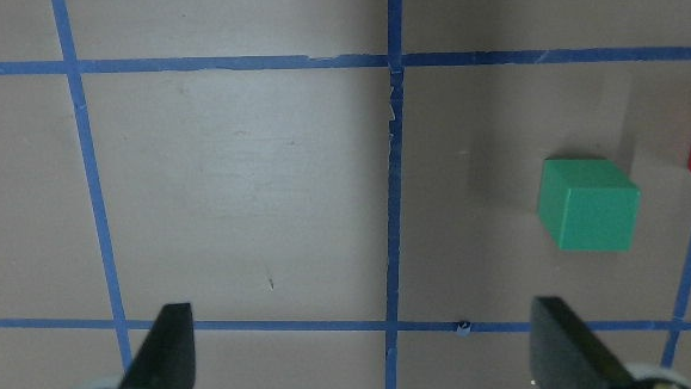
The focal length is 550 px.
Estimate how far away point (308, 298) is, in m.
0.476
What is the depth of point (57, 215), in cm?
46.0
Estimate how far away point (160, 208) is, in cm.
45.3
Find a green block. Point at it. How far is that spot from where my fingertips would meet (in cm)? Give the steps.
Where the fingertips would meet: pixel (357, 312), depth ≈ 16.0 cm
Green block: pixel (588, 201), depth ≈ 37.7 cm
Forward = object depth - fingertip depth = 37.7 - 16.0 = 21.7 cm
Right of the fingertips ≈ 17.4 cm
Down from the fingertips ≈ 0.2 cm
Total distance = √(forward² + right² + down²) = √(21.7² + 17.4² + 0.2²) = 27.8 cm
